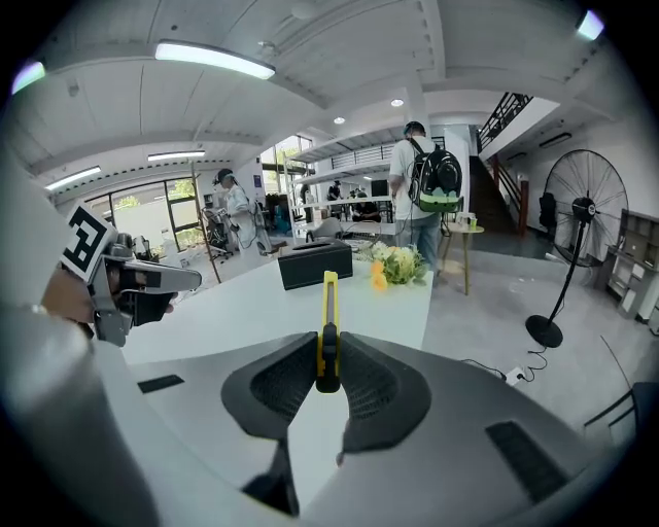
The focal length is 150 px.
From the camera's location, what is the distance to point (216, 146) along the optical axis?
9.341ft

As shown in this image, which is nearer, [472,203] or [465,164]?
[465,164]

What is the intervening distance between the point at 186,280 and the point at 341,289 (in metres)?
0.325

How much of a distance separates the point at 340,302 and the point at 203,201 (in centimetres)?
526.9

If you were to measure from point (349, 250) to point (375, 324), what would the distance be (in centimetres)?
22.0

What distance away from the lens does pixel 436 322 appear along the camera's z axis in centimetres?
120.9

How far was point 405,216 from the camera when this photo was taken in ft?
3.886

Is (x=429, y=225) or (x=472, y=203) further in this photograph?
(x=472, y=203)

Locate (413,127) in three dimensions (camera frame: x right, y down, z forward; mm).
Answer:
(677, -1118, 975)

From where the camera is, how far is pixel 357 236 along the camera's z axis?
6.862ft

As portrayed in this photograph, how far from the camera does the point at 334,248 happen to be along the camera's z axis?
0.426m

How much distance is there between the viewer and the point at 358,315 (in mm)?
302

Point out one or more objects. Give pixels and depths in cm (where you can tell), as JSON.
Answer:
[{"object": "knife", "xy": [327, 304]}, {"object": "table", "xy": [242, 308], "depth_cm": 35.5}]

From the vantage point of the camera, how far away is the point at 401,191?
115.9 cm

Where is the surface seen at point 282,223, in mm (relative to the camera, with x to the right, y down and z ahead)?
(-1534, -1163, 4673)

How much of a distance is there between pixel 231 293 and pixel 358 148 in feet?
8.662

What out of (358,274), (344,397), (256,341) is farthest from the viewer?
(358,274)

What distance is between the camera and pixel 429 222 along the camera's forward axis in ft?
3.725
